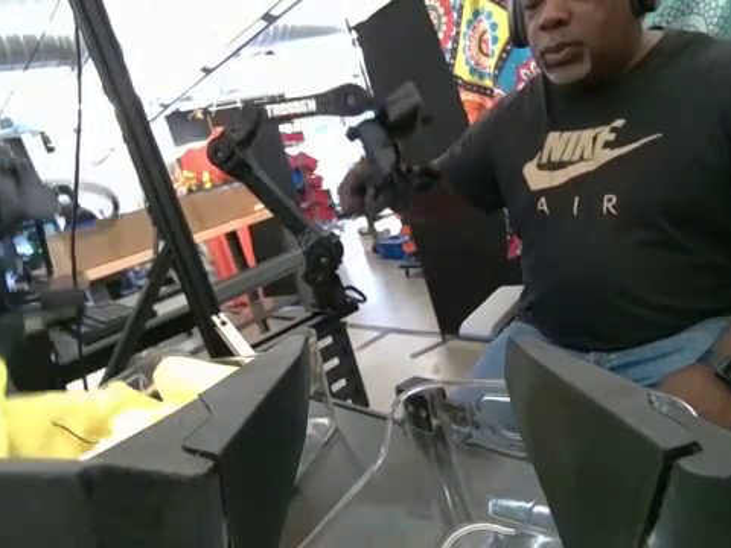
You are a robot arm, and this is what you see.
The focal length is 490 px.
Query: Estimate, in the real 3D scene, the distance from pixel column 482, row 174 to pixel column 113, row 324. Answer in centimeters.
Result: 84 cm.
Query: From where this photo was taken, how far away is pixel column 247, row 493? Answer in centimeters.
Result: 6 cm.
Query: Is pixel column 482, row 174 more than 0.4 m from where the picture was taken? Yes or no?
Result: Yes.
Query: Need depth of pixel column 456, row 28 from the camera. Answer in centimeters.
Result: 204 cm.
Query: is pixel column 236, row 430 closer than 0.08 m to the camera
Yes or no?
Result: Yes.
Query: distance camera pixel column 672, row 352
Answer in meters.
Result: 0.66 m.
